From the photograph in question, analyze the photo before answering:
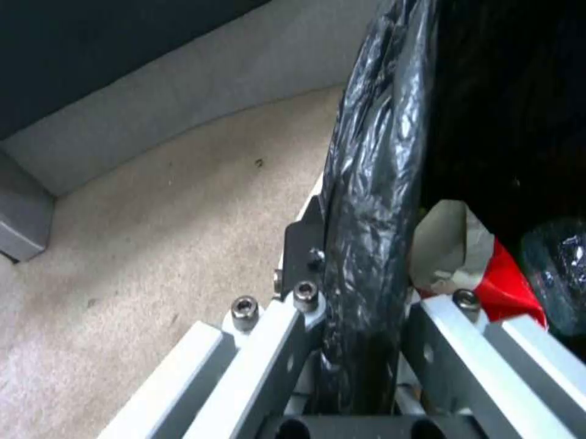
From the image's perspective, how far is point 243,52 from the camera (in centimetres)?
54.1

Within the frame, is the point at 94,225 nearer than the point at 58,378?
No

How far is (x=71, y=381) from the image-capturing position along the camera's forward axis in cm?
41.3

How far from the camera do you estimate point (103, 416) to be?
1.250 ft

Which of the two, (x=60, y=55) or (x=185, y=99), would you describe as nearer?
(x=60, y=55)

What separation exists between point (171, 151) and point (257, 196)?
24.5cm

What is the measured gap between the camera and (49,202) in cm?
61.4

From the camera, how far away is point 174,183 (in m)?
0.569

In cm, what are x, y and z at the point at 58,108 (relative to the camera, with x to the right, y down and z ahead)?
(-34.7, -12.5, 43.7)

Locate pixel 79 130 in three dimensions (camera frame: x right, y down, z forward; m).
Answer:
(-0.405, -0.130, 0.561)

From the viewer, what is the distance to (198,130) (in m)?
0.626

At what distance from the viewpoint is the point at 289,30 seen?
0.521m

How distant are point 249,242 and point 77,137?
398mm

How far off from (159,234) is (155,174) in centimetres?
12.9

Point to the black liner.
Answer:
[372, 183]

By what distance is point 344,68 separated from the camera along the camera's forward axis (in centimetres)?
56.7

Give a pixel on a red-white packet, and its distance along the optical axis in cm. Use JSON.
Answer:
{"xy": [510, 289], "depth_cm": 18.8}

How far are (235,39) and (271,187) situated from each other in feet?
0.706
